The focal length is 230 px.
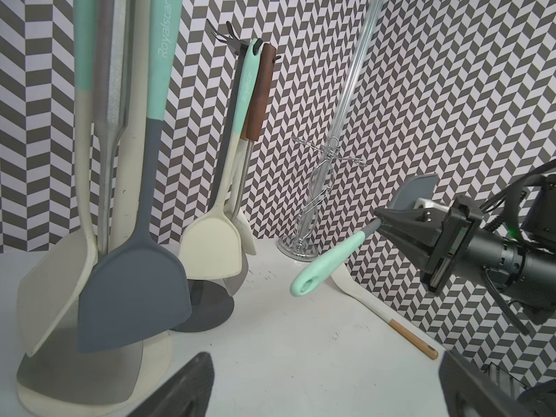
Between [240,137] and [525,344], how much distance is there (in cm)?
77.3

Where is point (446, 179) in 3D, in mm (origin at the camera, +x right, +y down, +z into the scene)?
(475, -78, 597)

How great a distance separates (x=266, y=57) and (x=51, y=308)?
34.1cm

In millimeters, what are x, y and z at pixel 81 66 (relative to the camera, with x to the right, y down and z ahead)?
(-141, -97, 208)

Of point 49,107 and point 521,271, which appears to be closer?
point 521,271

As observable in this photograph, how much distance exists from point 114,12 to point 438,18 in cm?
81.8

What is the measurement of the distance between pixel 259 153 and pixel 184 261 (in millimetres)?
425

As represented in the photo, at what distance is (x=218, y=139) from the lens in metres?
0.624

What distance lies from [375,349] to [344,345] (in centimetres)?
7.6

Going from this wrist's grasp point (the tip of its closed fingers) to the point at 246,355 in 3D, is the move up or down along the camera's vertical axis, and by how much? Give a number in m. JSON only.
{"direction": "down", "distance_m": 0.167}

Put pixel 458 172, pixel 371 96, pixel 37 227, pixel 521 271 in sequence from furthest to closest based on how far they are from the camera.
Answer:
pixel 371 96
pixel 458 172
pixel 37 227
pixel 521 271

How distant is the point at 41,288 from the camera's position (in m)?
0.242

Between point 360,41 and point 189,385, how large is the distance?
96.6 centimetres

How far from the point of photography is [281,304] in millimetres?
511

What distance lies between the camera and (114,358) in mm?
268

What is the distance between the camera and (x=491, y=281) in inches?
7.93

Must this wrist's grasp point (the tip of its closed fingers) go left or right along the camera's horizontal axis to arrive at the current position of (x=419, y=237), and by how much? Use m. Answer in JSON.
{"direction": "right", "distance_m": 0.135}

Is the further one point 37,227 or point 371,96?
point 371,96

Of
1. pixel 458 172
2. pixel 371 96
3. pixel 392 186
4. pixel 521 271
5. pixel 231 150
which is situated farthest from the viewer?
pixel 371 96

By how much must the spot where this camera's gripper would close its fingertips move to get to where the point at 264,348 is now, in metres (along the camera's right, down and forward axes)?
(-0.037, 0.170, 0.306)

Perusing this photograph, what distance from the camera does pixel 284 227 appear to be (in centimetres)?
89.8

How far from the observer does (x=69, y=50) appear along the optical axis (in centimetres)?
43.3

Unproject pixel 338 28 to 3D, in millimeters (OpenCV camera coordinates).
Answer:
(195, -517, 733)

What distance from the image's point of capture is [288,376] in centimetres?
35.9

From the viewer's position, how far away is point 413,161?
26.13 inches

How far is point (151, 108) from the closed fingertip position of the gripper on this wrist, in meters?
0.216

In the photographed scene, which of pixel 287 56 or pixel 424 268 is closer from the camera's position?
pixel 424 268
